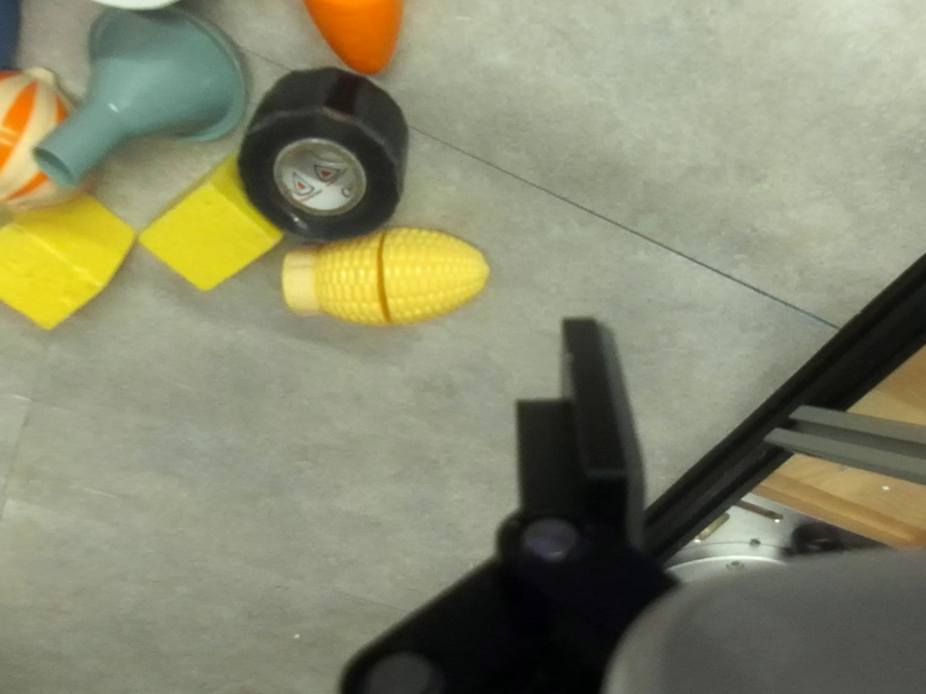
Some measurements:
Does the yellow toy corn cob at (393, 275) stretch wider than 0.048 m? nope
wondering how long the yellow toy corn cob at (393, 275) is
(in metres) 0.080
